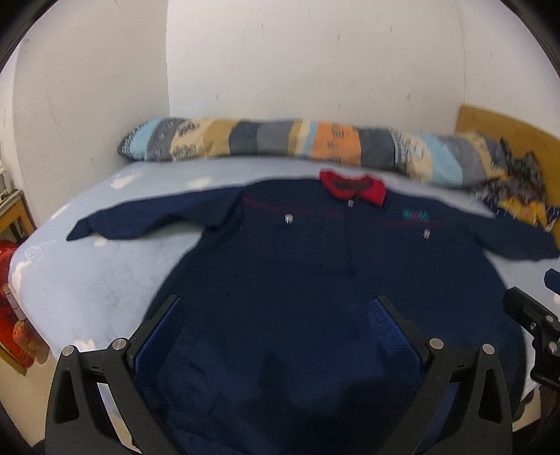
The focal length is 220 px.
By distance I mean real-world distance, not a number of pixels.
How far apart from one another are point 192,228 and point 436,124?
147.2 cm

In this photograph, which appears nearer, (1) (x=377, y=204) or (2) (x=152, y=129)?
(1) (x=377, y=204)

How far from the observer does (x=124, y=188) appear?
0.602 m

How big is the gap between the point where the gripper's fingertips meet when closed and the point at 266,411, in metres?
0.117

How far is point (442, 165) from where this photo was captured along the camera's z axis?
0.577m

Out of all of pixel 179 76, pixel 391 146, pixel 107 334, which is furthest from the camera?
pixel 179 76

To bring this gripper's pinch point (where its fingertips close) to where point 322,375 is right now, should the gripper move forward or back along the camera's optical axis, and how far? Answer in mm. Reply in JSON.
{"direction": "forward", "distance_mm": 36}

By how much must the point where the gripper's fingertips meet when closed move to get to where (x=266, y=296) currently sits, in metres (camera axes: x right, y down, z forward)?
(-0.014, 0.039, 0.119)

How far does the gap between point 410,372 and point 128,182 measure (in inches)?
35.18

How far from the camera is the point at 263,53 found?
0.911m

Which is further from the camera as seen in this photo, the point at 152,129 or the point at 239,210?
the point at 152,129

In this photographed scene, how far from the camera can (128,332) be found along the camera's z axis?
19.8 centimetres

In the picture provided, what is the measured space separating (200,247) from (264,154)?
558 millimetres

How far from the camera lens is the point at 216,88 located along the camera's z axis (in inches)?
41.84

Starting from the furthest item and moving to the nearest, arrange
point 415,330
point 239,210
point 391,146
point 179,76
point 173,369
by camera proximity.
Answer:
point 179,76
point 391,146
point 239,210
point 173,369
point 415,330

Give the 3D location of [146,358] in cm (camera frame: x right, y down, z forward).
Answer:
(-5.0, 4.7, 6.0)

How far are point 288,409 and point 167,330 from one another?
135 millimetres

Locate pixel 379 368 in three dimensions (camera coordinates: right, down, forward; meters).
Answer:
(0.100, 0.133, 0.166)

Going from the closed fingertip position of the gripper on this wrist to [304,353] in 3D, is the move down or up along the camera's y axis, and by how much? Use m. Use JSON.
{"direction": "down", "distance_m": 0.082}

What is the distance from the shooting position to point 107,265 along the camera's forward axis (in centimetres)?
29.3

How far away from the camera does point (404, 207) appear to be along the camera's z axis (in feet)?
1.410

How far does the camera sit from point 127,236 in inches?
13.99

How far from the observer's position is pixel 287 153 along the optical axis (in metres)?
0.740

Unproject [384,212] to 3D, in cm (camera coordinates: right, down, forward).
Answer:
(22.2, -4.5, 41.3)

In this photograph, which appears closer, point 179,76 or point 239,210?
point 239,210

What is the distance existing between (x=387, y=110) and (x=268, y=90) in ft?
2.338

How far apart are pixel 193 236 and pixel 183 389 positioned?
26.5cm
